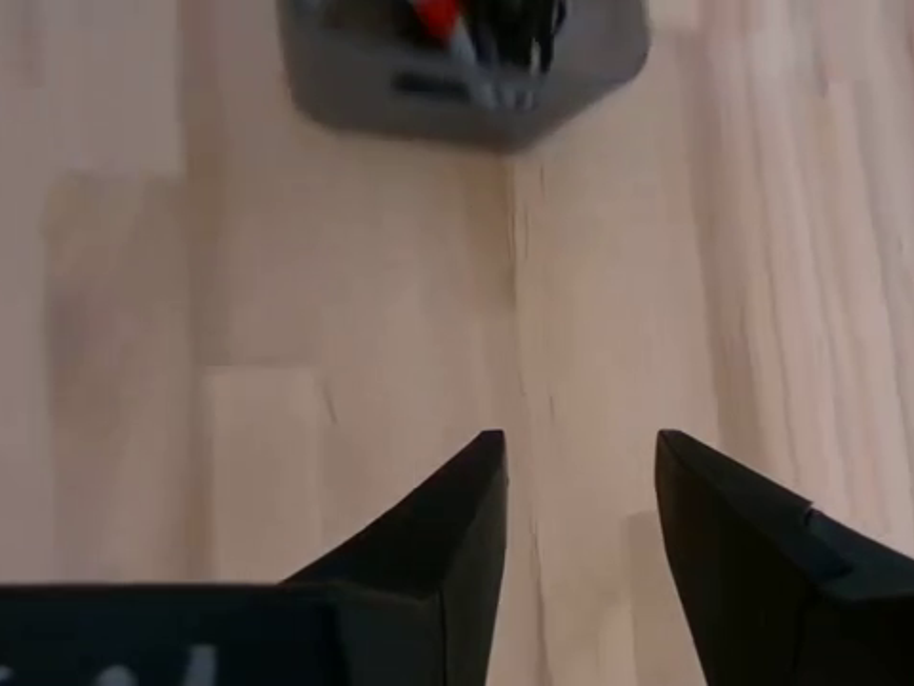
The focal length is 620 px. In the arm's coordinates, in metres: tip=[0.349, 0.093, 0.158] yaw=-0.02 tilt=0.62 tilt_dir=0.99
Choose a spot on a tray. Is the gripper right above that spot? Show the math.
Tray: pixel (355, 77)
Spot straight below the gripper: (419, 446)
Error right in the picture ~ -0.038 m
Error up in the picture ~ 0.136 m
Picture right, in the arm's axes = (cos(yaw), sin(yaw)) = (cos(-0.02), sin(-0.02)) = (1.000, -0.020)
Picture up, in the arm's axes = (-sin(yaw), cos(yaw)) = (0.020, 1.000)
Move = error right * picture right + error up * picture up = -0.038 * (1.000, -0.020) + 0.136 * (0.020, 1.000) = (-0.035, 0.137) m
Target = tip + move = (0.349, 0.093) + (-0.035, 0.137) = (0.314, 0.230) m
Length of the move = sqrt((-0.035)**2 + 0.137**2) = 0.141 m
Lined up (within 0.02 m)? 0.141 >= 0.02, so no
